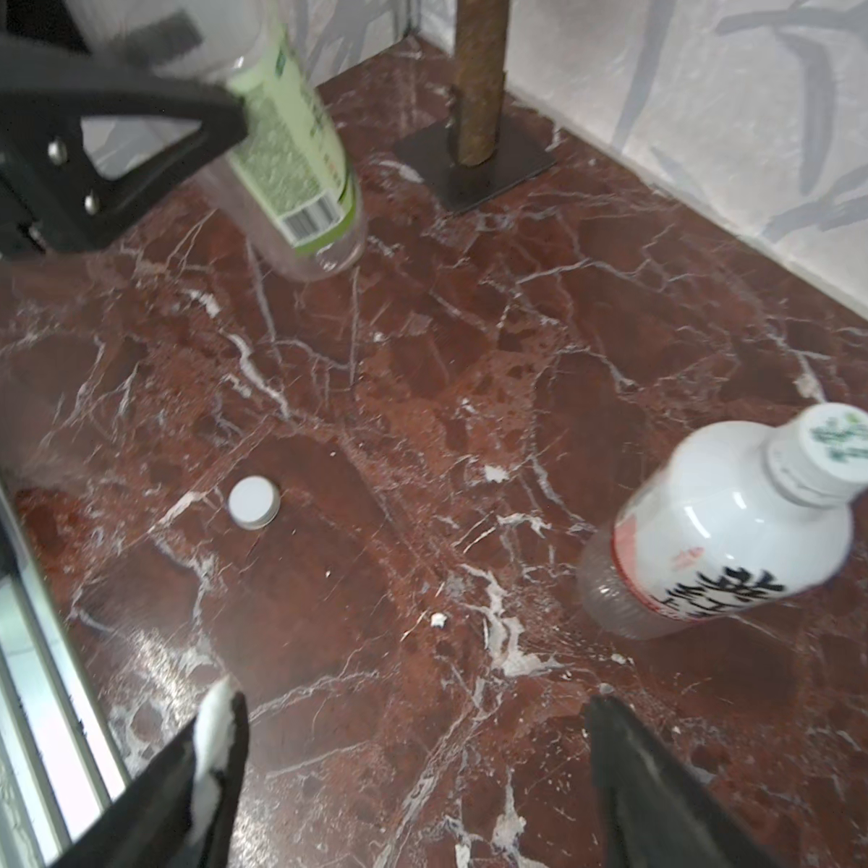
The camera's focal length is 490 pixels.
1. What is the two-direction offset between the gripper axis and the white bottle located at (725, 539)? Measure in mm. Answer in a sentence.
In the end effector's frame, pointing the fingers straight at the white bottle located at (725, 539) calls for a shift of 127 mm to the right and 37 mm down.
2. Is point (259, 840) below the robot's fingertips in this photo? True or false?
True.
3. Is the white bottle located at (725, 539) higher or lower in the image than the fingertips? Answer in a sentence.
The white bottle located at (725, 539) is higher in the image.
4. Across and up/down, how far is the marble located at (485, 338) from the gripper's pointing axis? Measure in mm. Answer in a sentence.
To line the gripper up with the marble located at (485, 338) in its own frame, it should move 67 mm to the right and 44 mm down.
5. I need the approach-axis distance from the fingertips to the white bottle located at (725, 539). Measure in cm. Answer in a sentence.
Ignoring sideways offset, the white bottle located at (725, 539) is ahead of the fingertips along the approach axis by 10.0 cm.
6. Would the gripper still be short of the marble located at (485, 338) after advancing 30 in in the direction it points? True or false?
false
